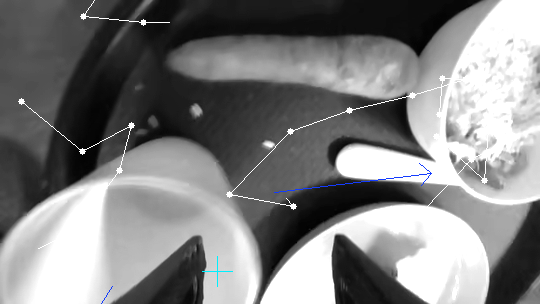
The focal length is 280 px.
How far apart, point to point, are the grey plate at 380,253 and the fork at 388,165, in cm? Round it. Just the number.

8

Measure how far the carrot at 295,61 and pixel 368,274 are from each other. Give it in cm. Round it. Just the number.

10

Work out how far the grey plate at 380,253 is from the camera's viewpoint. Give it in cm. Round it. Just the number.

21

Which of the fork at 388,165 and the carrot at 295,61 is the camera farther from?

fork

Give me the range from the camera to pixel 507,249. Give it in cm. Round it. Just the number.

24

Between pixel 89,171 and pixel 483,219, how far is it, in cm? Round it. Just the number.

29

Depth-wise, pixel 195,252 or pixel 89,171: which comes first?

pixel 195,252

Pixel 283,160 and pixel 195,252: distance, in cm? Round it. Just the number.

10

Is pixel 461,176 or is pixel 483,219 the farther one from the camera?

pixel 483,219

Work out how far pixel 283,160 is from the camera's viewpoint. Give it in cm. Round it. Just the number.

18

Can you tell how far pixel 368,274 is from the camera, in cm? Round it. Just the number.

7

